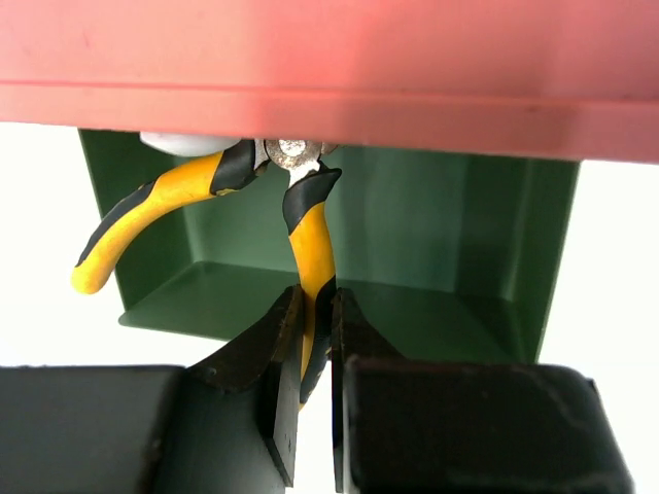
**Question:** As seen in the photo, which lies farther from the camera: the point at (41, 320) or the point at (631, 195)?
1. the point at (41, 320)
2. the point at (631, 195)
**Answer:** 1

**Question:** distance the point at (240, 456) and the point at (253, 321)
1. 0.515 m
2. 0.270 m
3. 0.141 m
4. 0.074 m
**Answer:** 3

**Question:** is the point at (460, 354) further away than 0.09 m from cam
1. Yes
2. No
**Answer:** 1

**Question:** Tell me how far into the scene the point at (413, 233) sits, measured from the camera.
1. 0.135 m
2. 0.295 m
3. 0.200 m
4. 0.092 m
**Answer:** 3

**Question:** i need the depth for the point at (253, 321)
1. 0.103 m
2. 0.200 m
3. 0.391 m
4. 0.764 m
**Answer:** 2

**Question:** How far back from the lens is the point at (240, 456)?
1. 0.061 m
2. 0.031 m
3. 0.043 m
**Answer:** 1

